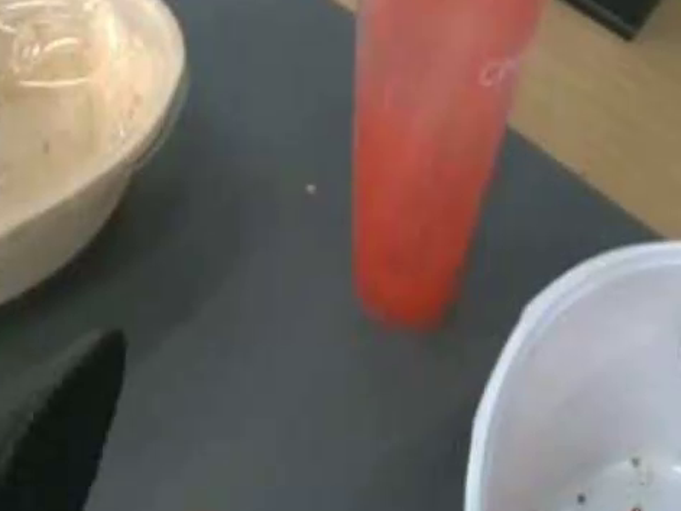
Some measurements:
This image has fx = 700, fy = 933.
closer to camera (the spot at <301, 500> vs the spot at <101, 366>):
the spot at <101, 366>
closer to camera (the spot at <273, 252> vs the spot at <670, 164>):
the spot at <273, 252>
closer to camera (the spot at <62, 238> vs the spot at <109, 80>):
the spot at <62, 238>
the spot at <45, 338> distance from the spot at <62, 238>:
40 millimetres
